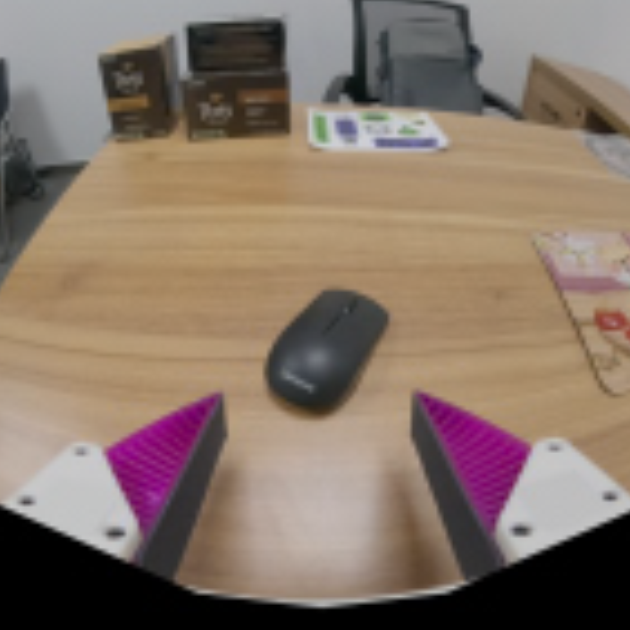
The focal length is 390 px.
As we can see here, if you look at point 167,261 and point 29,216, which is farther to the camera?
point 29,216

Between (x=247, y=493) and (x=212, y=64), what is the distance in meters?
0.486

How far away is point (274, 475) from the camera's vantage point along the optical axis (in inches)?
9.01

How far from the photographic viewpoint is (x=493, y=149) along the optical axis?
0.495 m

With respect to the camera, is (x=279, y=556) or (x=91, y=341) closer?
(x=279, y=556)

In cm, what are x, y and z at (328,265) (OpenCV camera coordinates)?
(1.2, -4.3, 34.4)

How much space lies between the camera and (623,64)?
0.970 m

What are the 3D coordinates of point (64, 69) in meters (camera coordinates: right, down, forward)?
(-1.266, -1.142, 1.334)

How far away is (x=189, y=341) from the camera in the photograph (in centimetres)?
29.0

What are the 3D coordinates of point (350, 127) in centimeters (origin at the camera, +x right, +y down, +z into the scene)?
(5.2, -27.3, 52.4)

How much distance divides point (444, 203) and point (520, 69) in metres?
1.614

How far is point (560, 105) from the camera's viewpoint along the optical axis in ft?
3.189

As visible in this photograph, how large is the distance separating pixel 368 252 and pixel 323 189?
0.356 feet

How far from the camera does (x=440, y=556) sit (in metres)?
0.192

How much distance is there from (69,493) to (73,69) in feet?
6.810

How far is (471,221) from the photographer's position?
1.269 feet

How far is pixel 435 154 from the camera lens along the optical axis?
47.9cm

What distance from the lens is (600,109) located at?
769 mm

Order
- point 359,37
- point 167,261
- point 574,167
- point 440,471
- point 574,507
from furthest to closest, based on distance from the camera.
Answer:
point 359,37 → point 574,167 → point 167,261 → point 440,471 → point 574,507

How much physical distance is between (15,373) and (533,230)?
0.535m

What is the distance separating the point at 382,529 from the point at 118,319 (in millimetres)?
255

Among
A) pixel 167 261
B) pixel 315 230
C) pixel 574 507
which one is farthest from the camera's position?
pixel 315 230

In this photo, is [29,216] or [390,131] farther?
[29,216]
